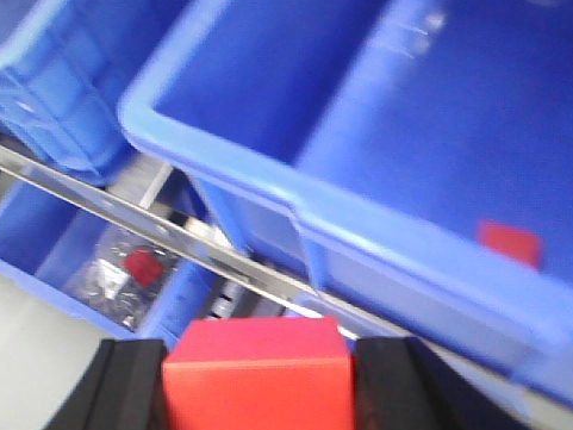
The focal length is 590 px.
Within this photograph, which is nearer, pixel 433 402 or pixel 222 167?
pixel 433 402

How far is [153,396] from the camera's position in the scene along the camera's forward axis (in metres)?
0.093

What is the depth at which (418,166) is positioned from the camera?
469mm

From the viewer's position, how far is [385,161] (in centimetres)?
47.8

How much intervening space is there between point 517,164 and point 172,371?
409 mm

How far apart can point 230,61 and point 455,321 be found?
20.7 centimetres

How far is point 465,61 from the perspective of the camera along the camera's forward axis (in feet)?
1.679

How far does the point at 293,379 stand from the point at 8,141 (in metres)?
0.551

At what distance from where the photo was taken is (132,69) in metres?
0.463

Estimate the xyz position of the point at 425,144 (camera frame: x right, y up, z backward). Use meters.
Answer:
(0.111, 0.056, -0.477)

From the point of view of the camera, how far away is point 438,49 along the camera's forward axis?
0.526 metres

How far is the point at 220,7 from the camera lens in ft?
1.120

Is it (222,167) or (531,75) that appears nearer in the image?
(222,167)

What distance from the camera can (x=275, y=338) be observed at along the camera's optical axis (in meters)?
0.114

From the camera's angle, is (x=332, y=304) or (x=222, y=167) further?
(x=332, y=304)

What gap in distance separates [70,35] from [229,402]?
13.27 inches

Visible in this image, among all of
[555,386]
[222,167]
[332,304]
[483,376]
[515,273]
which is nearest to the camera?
[515,273]

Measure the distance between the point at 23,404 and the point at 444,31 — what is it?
109.0 cm

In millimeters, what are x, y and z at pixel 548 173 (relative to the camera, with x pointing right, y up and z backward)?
(193, 31, -449)

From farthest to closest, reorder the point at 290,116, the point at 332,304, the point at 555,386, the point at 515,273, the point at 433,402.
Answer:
the point at 290,116 > the point at 332,304 > the point at 555,386 > the point at 515,273 > the point at 433,402

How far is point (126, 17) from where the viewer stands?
1.365ft

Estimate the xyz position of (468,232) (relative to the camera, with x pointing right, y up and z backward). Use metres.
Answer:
(0.133, -0.013, -0.442)

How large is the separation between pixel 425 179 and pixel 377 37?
11.3cm
